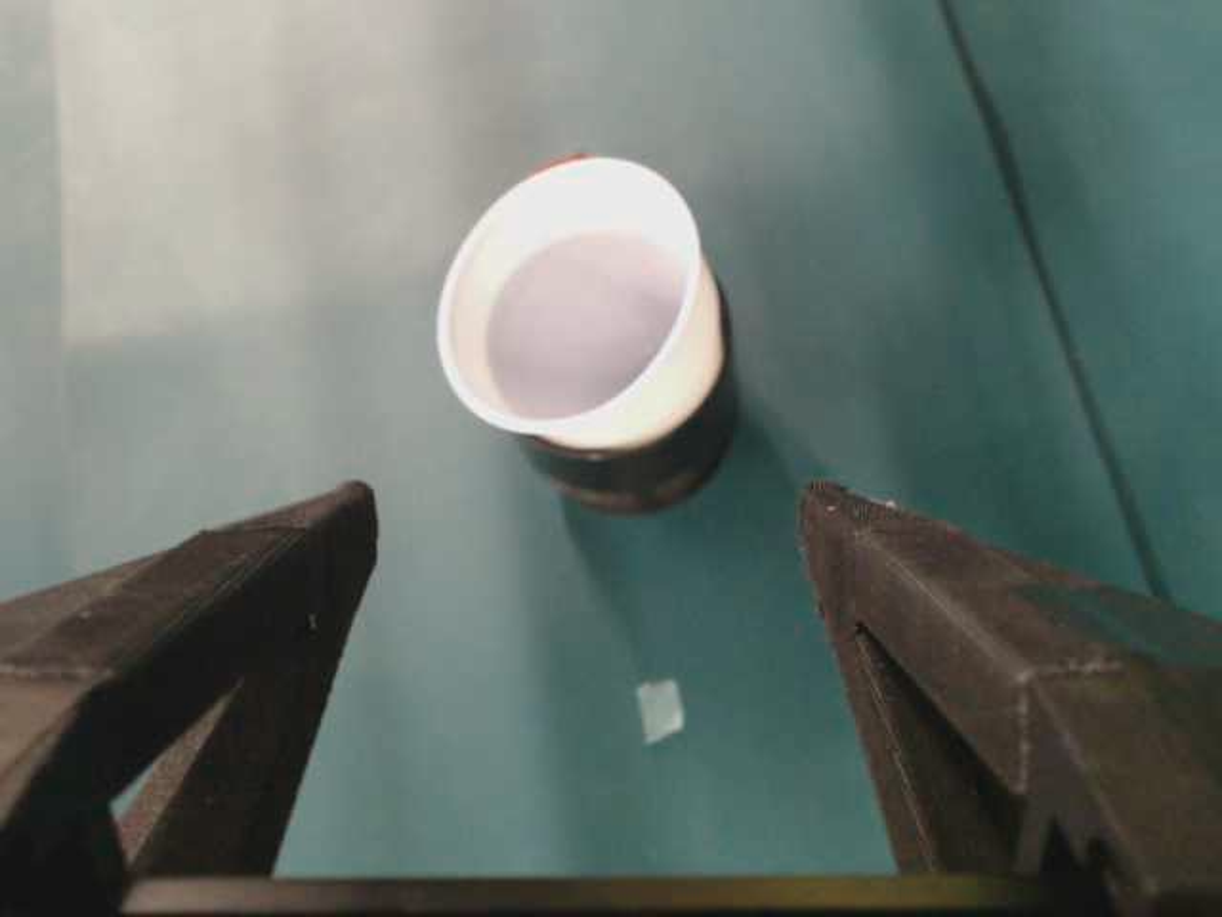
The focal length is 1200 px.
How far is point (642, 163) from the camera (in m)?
0.429
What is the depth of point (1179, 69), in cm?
41.5
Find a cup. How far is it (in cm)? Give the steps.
Position in the image: (583, 325)
Opposite edges: (527, 177), (645, 509)
Span in the image = √((645 - 527)² + (509 - 177)²) = 352 px
True span ≈ 10.6 cm
Depth = focal length × true span / span in the image = 1200 × 10.6 / 352 = 36.1 cm
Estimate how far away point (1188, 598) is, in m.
0.356
